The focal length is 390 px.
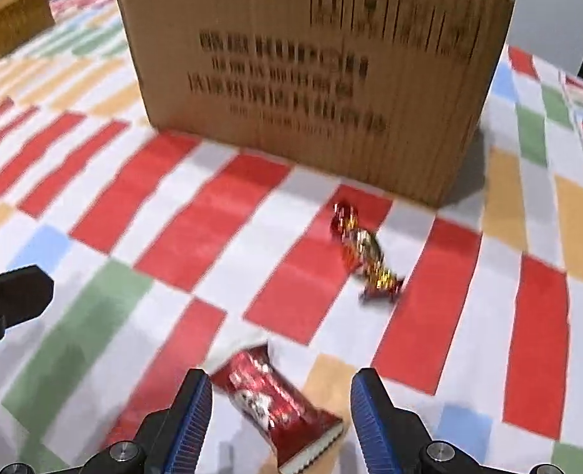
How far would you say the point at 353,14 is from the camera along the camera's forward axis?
16.6 centimetres

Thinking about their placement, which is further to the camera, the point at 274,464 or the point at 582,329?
the point at 582,329

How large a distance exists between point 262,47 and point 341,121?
6.4cm

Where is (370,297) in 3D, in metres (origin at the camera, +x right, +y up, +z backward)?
(0.043, -0.032, -0.202)

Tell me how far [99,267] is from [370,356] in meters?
0.164

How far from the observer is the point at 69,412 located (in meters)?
0.157

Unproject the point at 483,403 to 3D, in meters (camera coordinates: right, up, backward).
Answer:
(0.099, -0.082, -0.165)

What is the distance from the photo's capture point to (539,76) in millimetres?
425

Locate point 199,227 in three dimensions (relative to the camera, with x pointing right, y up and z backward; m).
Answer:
(-0.056, 0.006, -0.232)

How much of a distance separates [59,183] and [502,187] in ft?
1.127

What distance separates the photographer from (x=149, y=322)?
191 mm

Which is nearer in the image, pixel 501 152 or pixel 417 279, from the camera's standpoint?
pixel 417 279

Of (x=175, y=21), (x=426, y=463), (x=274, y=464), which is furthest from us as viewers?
(x=175, y=21)

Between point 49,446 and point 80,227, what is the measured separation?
0.473 ft

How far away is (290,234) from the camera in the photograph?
22.9 centimetres

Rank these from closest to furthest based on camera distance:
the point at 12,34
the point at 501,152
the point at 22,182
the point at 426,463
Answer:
the point at 426,463, the point at 22,182, the point at 501,152, the point at 12,34

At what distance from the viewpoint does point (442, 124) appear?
0.635 ft

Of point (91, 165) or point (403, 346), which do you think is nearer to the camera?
point (403, 346)

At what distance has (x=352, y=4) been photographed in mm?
162

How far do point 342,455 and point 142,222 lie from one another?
0.180 m

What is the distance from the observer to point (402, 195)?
0.250 m

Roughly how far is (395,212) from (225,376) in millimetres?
148

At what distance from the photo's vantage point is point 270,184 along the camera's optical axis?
10.10 inches
